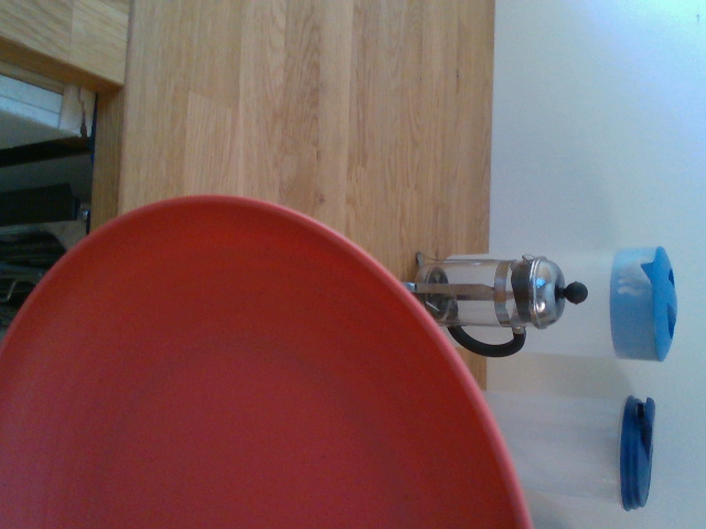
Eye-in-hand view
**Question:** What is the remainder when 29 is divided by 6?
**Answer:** The remainder is 5, because 6 times 4 is 24 and 29 minus 24 is 5.

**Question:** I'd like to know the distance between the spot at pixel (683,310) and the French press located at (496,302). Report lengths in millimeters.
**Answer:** 307 mm.

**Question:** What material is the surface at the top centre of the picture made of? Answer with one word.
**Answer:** Wood

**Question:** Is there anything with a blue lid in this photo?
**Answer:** Yes, there is.

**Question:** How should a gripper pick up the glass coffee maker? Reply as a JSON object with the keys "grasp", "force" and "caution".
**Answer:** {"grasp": "hold it by the black handle", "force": "firm but gentle", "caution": "keep it upright and avoid knocking the glass"}

